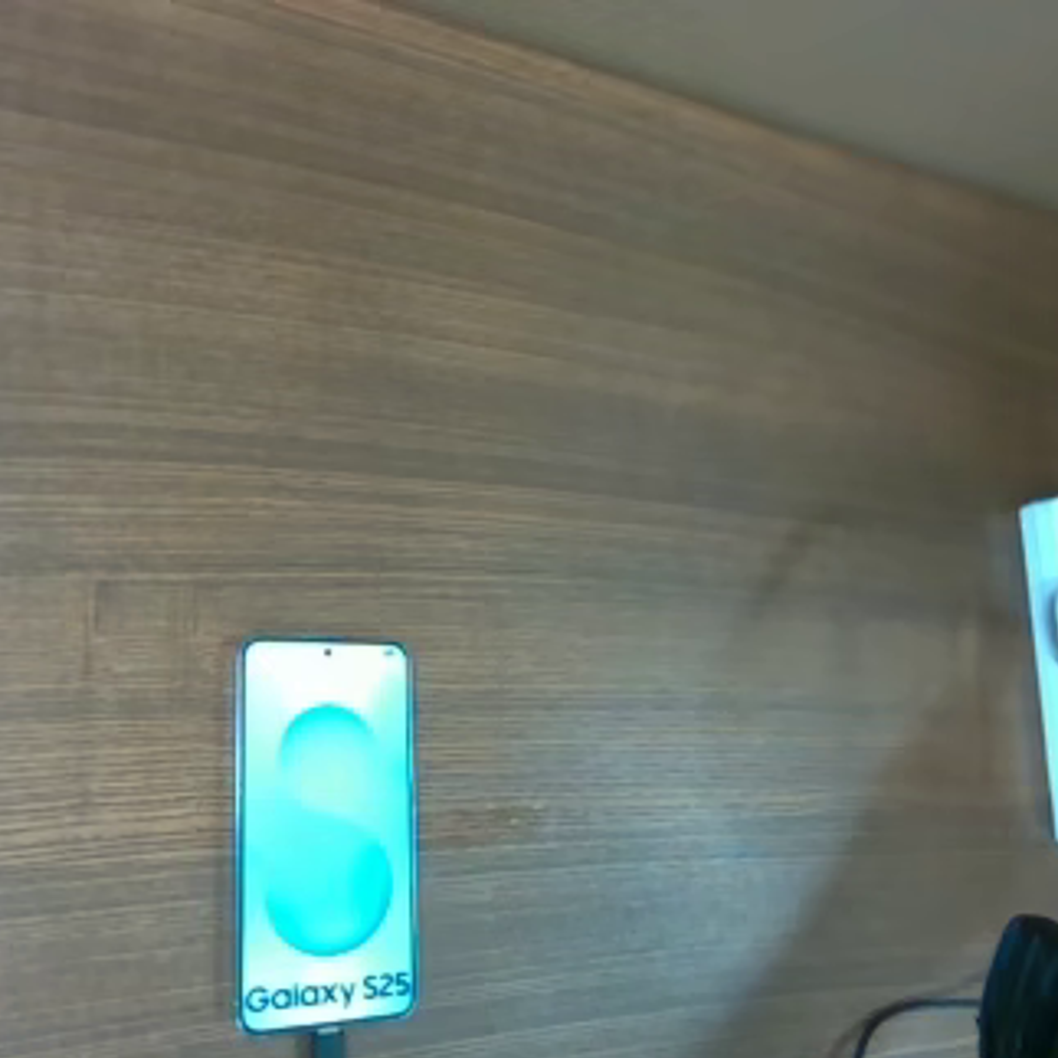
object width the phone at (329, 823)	7 cm
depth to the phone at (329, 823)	41 cm
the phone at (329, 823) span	14 cm
